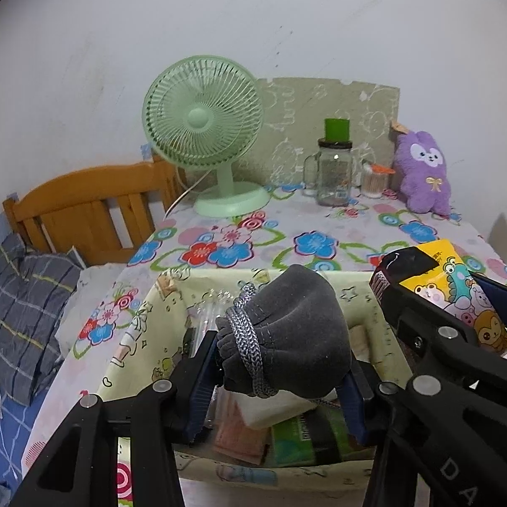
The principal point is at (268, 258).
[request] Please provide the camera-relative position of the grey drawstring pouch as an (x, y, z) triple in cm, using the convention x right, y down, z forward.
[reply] [0.5, 2.5, 9.4]
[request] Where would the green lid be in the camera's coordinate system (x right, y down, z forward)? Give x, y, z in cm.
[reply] [12.6, -27.6, 44.3]
